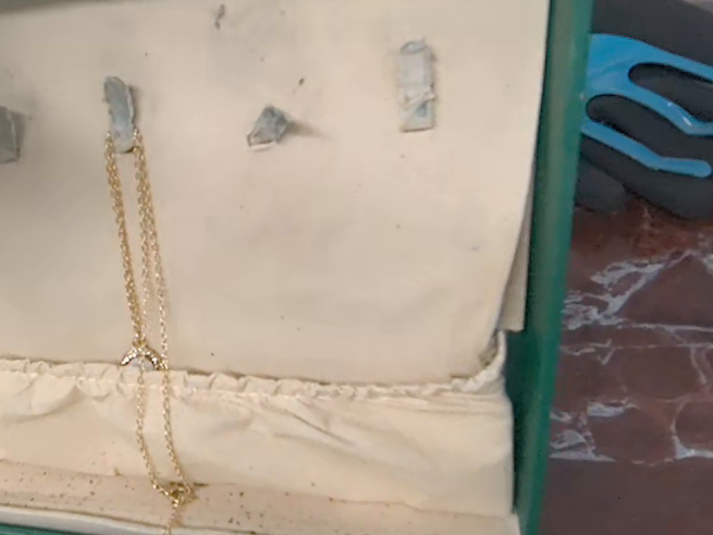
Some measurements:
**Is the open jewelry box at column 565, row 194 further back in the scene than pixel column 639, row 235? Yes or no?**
No

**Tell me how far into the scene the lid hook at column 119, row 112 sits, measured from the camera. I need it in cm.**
20.1 cm

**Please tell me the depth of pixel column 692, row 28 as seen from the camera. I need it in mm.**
440 mm

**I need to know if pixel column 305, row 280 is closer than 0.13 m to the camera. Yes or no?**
No

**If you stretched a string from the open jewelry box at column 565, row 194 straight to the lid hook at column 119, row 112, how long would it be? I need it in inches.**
4.7 in

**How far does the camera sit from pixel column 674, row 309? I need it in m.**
0.369 m

